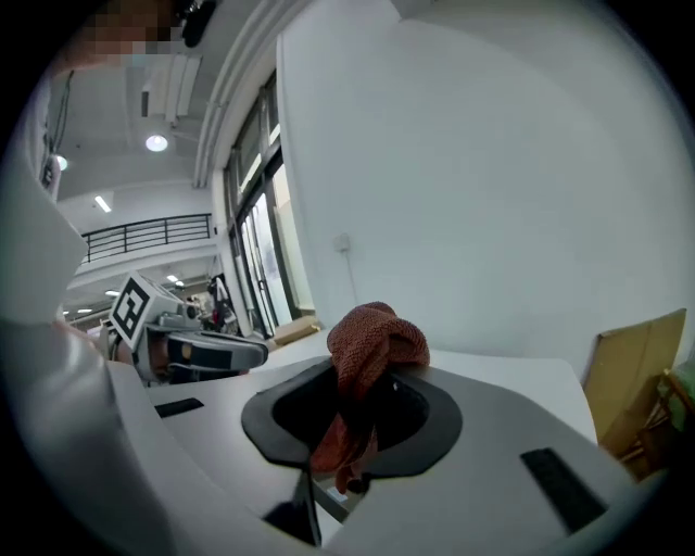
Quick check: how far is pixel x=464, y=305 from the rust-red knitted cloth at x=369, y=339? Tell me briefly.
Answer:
Measured point to point, pixel x=464, y=305 and the rust-red knitted cloth at x=369, y=339 are 0.601 metres apart.
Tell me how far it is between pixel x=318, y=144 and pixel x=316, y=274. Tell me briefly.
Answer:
A string stretched from pixel x=318, y=144 to pixel x=316, y=274 would measure 0.801 metres.
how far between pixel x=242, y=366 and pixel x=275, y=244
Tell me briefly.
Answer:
A straight line from pixel x=242, y=366 to pixel x=275, y=244 would be 1.982 metres long.
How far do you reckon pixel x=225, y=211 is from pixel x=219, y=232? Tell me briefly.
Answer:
Going straight from pixel x=225, y=211 to pixel x=219, y=232 covers 0.632 metres.
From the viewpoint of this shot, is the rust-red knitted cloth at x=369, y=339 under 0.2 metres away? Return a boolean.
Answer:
true
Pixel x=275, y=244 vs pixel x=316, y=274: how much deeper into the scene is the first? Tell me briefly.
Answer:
The difference in camera distance, pixel x=275, y=244 minus pixel x=316, y=274, is 0.833 metres.
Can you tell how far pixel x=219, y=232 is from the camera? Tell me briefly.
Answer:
Measured from the camera, pixel x=219, y=232 is 3.314 metres away.
